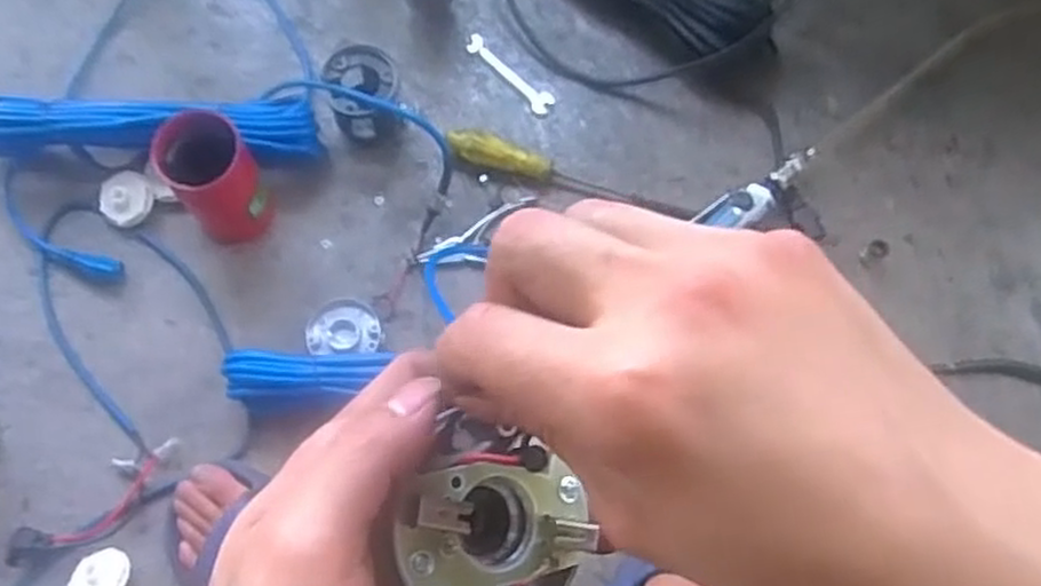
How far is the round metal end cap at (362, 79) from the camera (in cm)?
83.9
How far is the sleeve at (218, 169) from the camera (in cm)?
79.0
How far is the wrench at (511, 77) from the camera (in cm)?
87.9
